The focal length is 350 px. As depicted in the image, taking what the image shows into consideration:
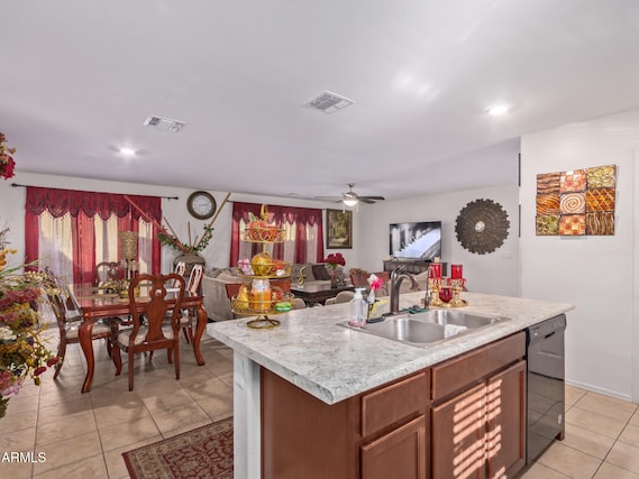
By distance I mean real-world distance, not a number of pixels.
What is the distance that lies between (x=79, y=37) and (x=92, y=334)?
252 centimetres

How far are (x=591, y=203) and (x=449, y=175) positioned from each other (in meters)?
2.57

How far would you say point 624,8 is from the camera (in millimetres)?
1551

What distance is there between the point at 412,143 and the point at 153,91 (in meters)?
2.45

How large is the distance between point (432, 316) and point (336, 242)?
6601 mm

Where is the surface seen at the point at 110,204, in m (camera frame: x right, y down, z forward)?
(-3.45, -0.58, 5.85)

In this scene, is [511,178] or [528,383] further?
[511,178]

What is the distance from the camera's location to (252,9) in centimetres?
158

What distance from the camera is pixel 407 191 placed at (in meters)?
7.02

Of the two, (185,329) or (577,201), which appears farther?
(185,329)

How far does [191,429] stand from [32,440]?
1.00m

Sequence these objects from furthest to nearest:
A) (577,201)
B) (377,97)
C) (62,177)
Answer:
(62,177)
(577,201)
(377,97)

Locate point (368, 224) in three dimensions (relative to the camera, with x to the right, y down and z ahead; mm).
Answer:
(1295, -383, 9087)

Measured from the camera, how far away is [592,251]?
2928 millimetres

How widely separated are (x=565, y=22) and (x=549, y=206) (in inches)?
75.1

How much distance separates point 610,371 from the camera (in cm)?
285

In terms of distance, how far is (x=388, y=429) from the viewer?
1264 millimetres

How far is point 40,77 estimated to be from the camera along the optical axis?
2.25m

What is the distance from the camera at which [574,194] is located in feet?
9.83

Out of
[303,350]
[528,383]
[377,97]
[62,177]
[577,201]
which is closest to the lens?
[303,350]

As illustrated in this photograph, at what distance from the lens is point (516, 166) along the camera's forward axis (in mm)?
4732

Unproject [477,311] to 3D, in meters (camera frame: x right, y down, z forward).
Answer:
(1.00, 0.45, 2.19)

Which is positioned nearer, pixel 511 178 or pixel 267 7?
pixel 267 7
